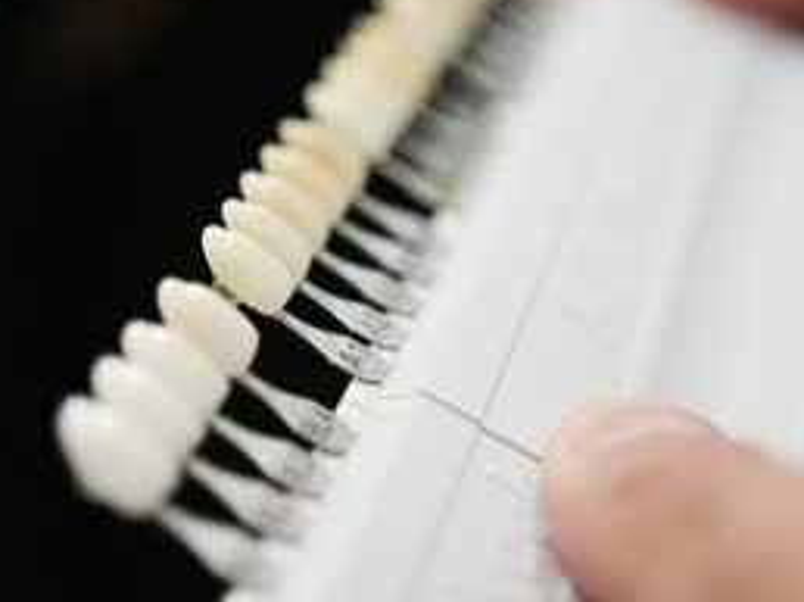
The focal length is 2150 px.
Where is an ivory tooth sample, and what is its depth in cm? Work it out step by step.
Pixel: (151, 488)
Edges: (60, 410), (269, 584)
Apparent span = sqrt((269 - 60)^2 + (584 - 410)^2) = 272 px
Real span ≈ 2.8 cm
Depth = focal length * real span / apparent span = 2150 * 2.8 / 272 = 22.1 cm
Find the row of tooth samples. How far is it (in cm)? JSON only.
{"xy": [294, 232], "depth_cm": 24.3}
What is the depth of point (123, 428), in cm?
21.7
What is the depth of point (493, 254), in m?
0.264
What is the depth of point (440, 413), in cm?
23.5
